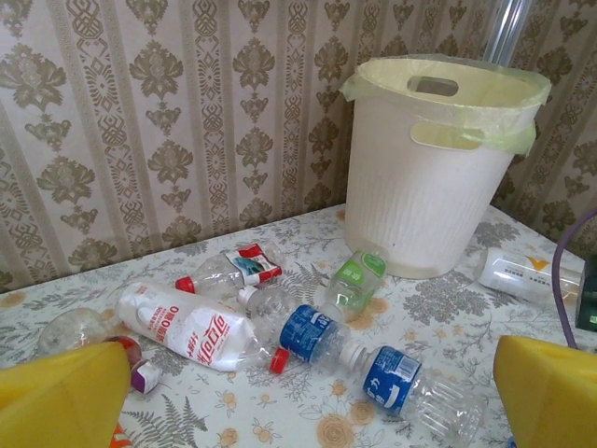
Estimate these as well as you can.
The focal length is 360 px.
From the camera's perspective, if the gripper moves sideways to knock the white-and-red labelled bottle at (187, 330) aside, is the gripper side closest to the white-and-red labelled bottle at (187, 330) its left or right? left
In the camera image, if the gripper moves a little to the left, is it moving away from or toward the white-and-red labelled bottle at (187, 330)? toward
